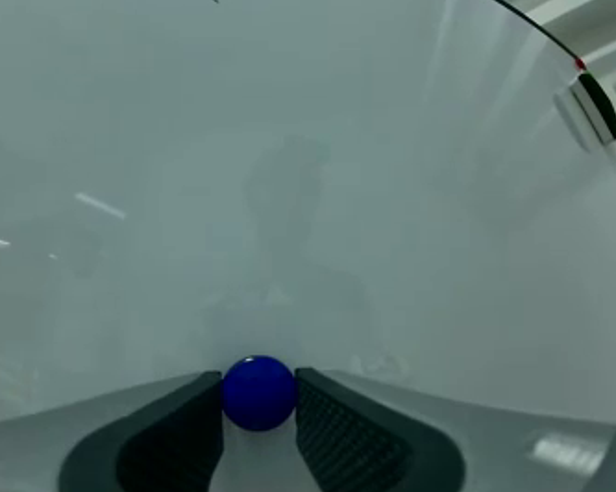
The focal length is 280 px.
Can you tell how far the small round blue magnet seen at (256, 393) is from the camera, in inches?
about 4.0 inches
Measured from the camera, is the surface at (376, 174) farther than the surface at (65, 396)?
yes
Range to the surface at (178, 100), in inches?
about 4.9 inches
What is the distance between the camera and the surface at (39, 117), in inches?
about 3.8 inches
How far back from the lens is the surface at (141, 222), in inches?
about 4.1 inches
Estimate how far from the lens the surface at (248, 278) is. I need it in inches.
about 4.5 inches
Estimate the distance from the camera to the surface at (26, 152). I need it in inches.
about 3.6 inches
